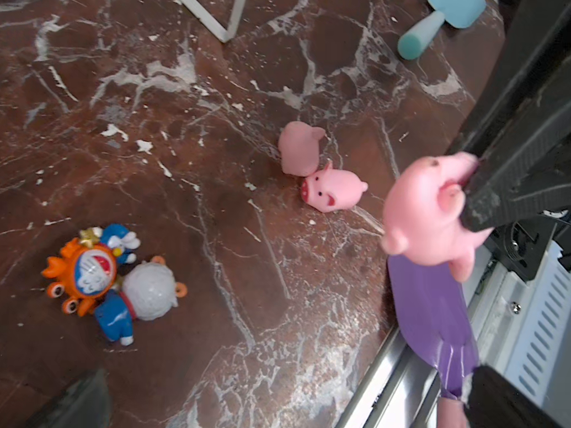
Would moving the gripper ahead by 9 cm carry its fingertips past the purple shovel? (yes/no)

No.

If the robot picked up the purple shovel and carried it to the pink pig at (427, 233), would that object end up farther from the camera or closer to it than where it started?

Closer.

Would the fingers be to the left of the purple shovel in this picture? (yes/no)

Yes.

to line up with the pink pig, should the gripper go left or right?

Right.

